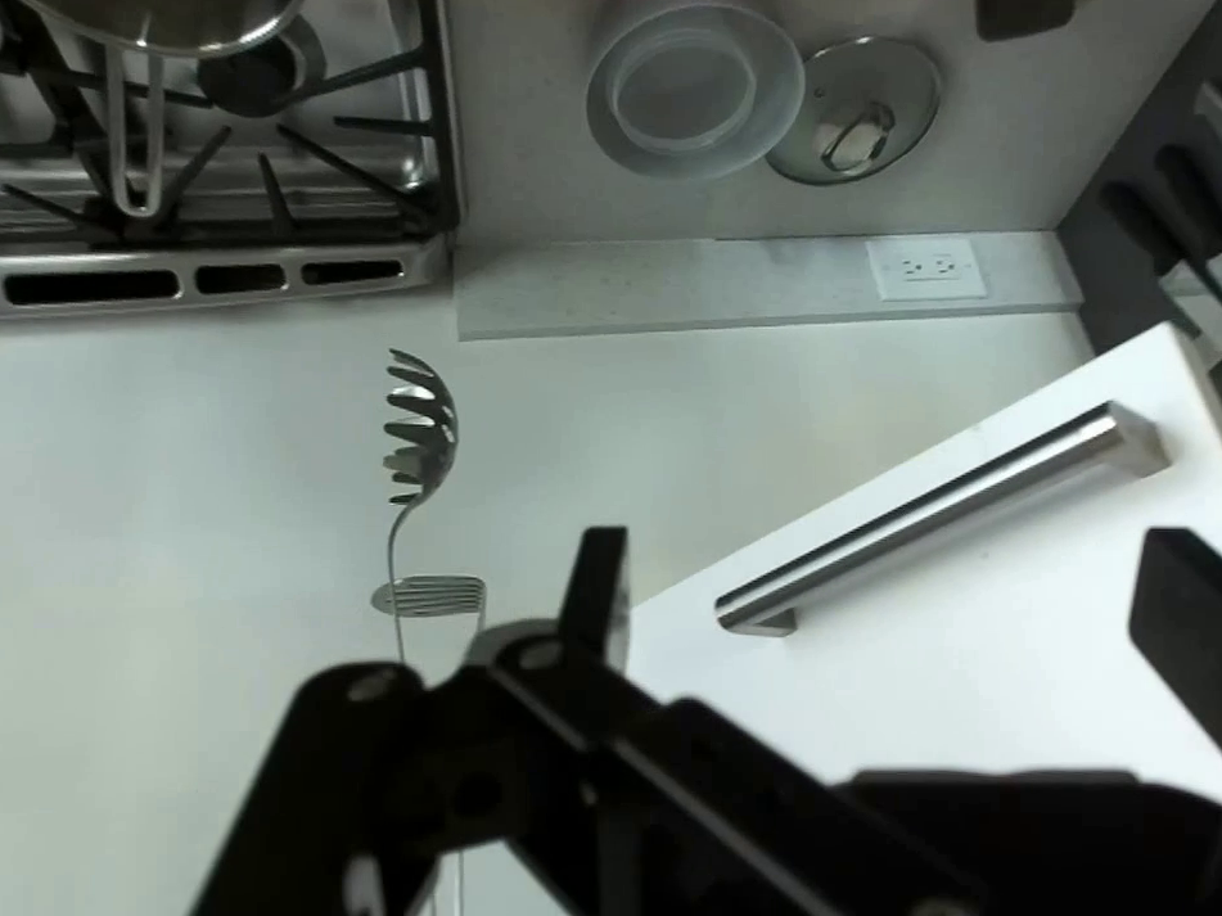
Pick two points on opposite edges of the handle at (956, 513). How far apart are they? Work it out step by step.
Physical span ≈ 17.8 cm
Opposite edges: (717, 619), (1154, 427)
Apparent span = √((1154 − 717)² + (619 − 427)²) = 477 px
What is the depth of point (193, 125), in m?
0.759
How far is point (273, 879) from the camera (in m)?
0.081
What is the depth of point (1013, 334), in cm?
105.2
